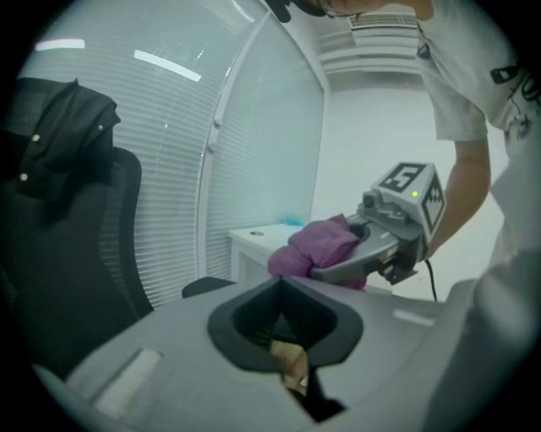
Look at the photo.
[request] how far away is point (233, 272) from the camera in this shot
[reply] about 21.8 inches
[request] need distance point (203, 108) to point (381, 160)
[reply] about 59.2 inches
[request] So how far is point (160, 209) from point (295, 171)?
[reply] about 34.9 inches
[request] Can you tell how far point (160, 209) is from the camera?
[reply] about 13.7 inches
